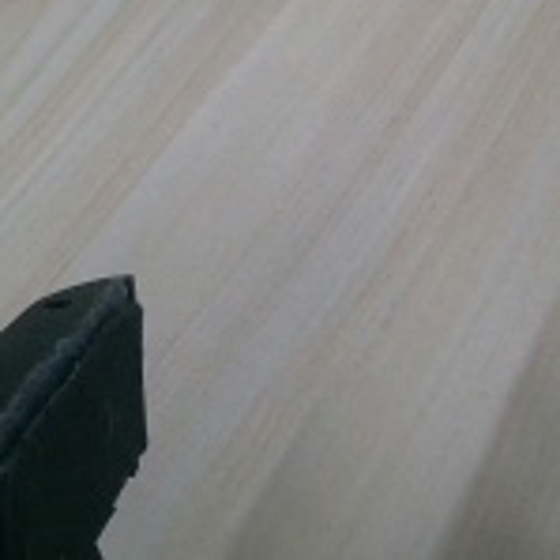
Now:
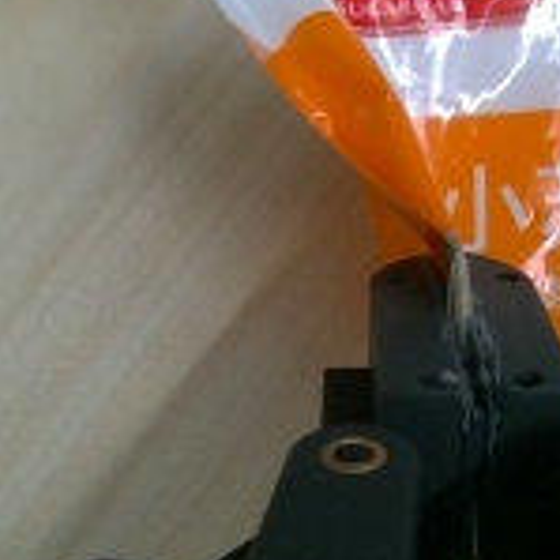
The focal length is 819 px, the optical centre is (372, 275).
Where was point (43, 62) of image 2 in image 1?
out of view
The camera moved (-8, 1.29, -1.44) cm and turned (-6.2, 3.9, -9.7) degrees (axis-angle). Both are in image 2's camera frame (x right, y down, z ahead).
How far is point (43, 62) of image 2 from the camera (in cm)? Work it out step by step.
Match in image 1: out of view, so can't triangulate
Depth ≈ 14.2 cm
